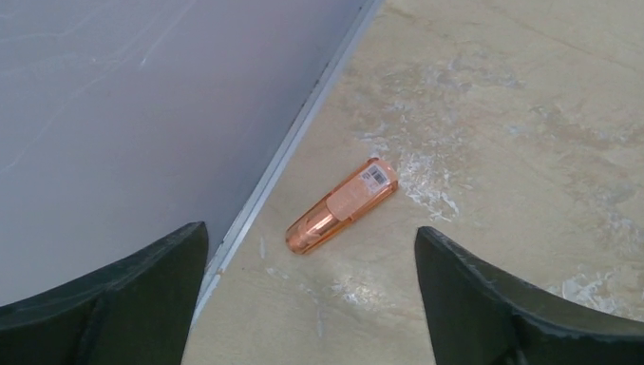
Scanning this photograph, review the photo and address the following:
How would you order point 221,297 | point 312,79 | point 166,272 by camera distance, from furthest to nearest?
point 312,79 → point 221,297 → point 166,272

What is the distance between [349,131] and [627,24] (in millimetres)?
213

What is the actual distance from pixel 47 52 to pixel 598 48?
33.0 centimetres

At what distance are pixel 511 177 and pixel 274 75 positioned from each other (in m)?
0.18

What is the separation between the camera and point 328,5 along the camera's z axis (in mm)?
316

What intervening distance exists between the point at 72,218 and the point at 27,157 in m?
0.04

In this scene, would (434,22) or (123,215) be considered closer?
(123,215)

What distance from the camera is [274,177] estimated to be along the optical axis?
30.3cm

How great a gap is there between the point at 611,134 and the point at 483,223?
4.11 inches

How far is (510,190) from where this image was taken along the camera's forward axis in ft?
0.88

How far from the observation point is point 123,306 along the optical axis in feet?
0.28

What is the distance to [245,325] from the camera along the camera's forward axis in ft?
0.91

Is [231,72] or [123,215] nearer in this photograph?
[123,215]

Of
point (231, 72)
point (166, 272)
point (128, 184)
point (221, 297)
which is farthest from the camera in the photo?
point (221, 297)

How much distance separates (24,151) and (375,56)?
233mm

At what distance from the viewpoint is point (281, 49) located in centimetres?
28.6

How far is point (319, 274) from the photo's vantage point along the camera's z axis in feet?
0.91

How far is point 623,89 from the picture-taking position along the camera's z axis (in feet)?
0.88

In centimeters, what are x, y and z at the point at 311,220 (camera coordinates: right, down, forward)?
(-0.7, 2.5, 27.5)

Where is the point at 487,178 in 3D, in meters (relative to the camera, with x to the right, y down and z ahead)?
(0.111, -0.003, 0.271)

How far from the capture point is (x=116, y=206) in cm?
22.0

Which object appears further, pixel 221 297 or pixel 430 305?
pixel 221 297

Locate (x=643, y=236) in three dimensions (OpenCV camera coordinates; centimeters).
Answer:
(19.6, 3.3, 24.5)
